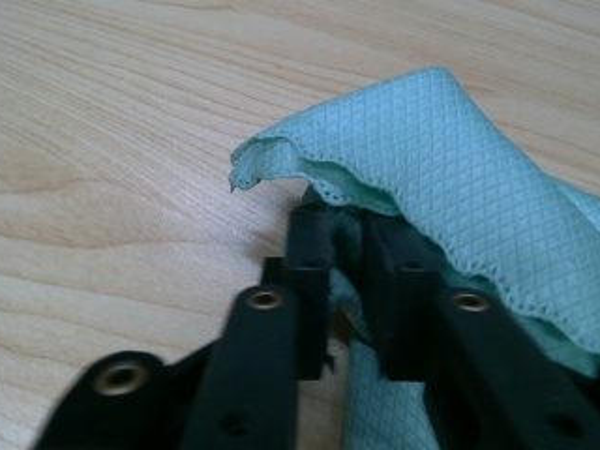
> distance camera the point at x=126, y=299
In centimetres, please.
11.4 cm.
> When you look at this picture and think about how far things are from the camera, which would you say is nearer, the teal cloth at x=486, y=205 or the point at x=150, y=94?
The teal cloth at x=486, y=205.
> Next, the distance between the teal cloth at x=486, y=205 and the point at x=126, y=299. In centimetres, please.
9.5 cm.
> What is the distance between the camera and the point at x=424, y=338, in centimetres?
7.4 cm.
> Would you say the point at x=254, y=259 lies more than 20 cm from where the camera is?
No.
